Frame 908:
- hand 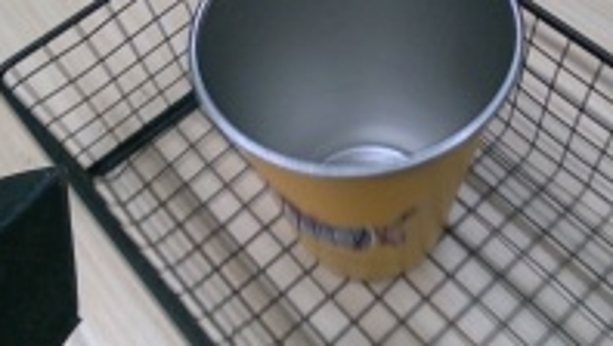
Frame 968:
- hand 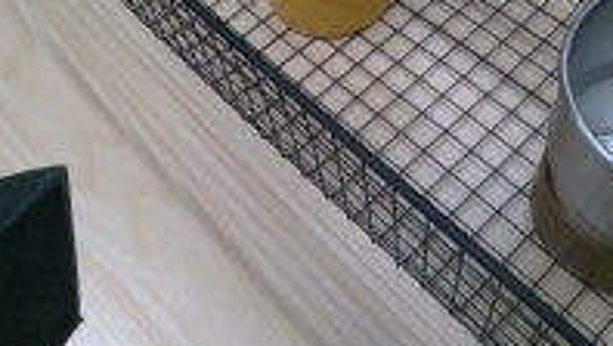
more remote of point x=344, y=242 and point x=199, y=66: point x=199, y=66
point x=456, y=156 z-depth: 26.7 centimeters
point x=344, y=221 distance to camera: 26.0 centimeters
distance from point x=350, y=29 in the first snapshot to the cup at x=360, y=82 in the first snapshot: 2.7 centimeters
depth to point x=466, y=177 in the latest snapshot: 26.2 centimeters
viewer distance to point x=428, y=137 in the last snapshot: 27.3 centimeters
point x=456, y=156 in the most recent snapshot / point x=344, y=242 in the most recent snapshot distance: 5.7 centimeters
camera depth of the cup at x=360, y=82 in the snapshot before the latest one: 25.0 centimeters
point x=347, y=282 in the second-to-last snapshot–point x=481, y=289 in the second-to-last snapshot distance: 4.9 centimeters
